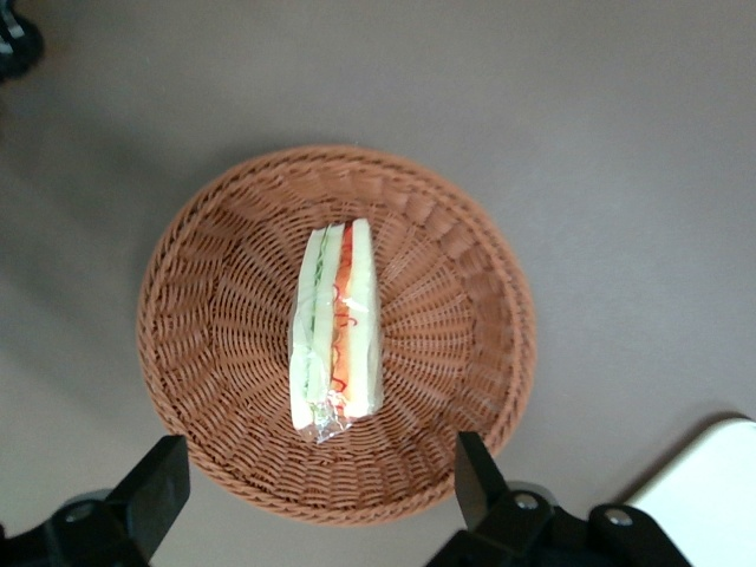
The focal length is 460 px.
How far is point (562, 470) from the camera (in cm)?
40.8
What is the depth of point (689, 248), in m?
0.364
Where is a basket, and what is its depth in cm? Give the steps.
Location: (213, 236)
Edges: (137, 335), (534, 335)
Size in pixels = 534 - 137 = 397 px
Actual size ≈ 29.3 cm
Depth = focal length × actual size / size in pixels = 460 × 29.3 / 397 = 33.9 cm
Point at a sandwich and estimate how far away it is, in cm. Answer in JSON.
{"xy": [337, 325], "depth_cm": 29.6}
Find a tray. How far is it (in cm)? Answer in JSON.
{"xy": [710, 484], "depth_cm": 40.1}
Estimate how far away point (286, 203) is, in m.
0.352
